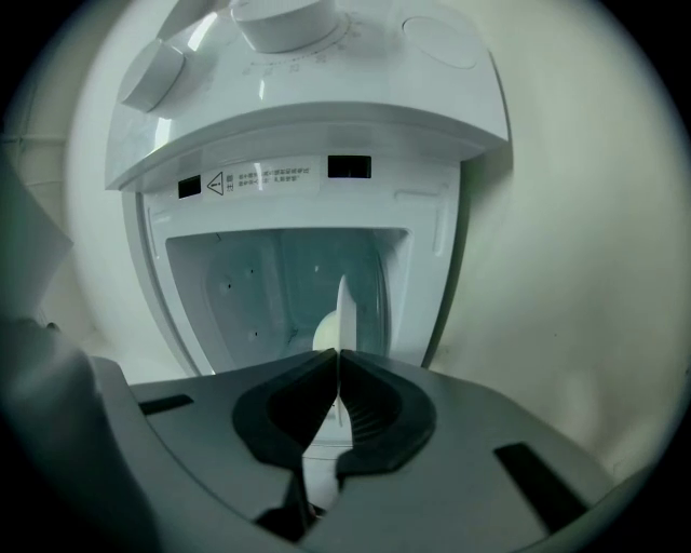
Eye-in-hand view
**Question:** How much distance separates the camera from the label near 266,180?
**Answer:** about 7.6 cm

**Question:** Along the viewing direction, how far away is the spot at pixel 438,221?
**Answer:** about 8.4 cm

**Question:** Would you say the spot at pixel 284,250 lies more than 81 cm from where the camera is?
**Answer:** no

